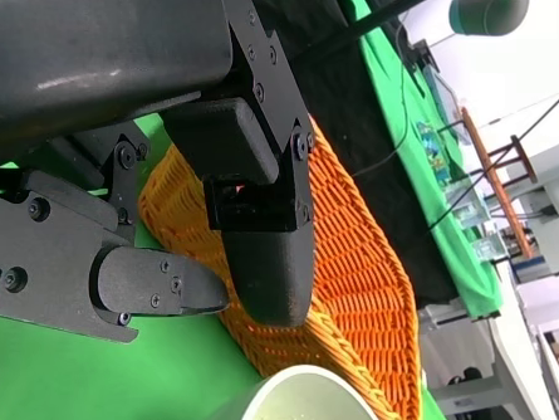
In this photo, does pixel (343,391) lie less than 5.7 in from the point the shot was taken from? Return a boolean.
False

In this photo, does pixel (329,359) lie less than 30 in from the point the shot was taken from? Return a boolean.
True

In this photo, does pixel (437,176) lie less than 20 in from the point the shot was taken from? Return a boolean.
False

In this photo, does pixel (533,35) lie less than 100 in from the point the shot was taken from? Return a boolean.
True

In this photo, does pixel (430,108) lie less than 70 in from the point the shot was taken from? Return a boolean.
True

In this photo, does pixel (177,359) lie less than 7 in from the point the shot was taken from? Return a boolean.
False

